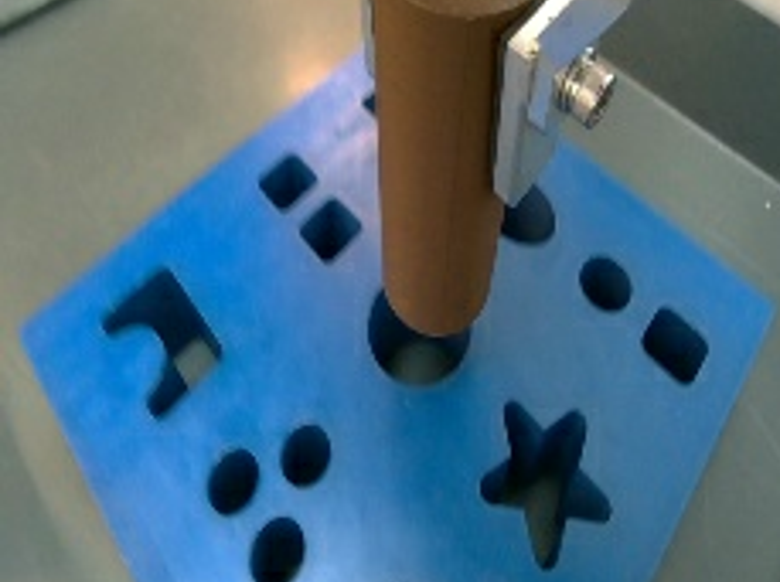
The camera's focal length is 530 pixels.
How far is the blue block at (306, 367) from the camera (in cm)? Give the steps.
Real span ≈ 24.5 cm
Edge pixels: (93, 270), (669, 534)
Span in pixels = √((669 − 93)² + (534 − 270)²) = 634 px
Distance from the camera = focal length × real span ÷ span in pixels = 530 × 24.5 ÷ 634 = 20.5 cm
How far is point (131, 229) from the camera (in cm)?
30.8
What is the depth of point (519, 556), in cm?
17.8
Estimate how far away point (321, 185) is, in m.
0.257
